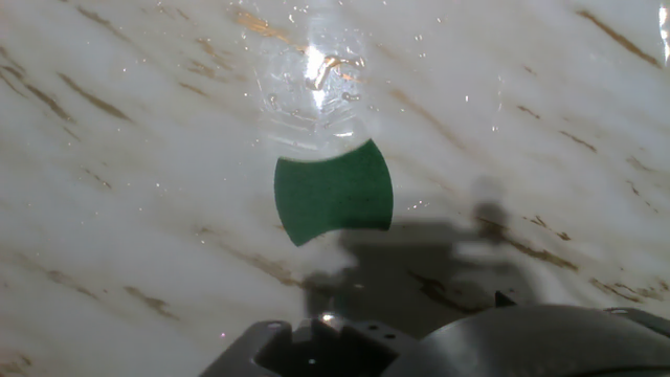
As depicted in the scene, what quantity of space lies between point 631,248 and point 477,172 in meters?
0.161

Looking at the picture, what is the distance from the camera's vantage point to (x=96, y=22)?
408 mm

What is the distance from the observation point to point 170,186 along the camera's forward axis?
42.4 cm

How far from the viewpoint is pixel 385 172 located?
42.7 centimetres

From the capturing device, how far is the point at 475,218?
0.433 metres

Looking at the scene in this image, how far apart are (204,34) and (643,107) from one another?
0.394m

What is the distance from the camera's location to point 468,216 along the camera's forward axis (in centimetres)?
43.3

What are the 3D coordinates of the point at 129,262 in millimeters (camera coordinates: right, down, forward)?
(-192, 65, 430)

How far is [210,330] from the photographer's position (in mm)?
439

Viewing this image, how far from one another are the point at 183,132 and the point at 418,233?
229mm

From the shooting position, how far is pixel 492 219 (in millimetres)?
434

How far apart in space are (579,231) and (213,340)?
352 millimetres

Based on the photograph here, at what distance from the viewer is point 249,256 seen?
43.2 centimetres

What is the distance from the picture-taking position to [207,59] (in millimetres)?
413

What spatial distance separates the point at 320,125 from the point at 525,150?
0.607 feet

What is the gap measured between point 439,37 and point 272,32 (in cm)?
14.5

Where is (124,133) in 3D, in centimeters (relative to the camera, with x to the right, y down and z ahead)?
(-19.1, -5.0, 41.8)

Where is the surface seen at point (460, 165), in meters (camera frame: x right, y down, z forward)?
(0.107, -0.022, 0.428)
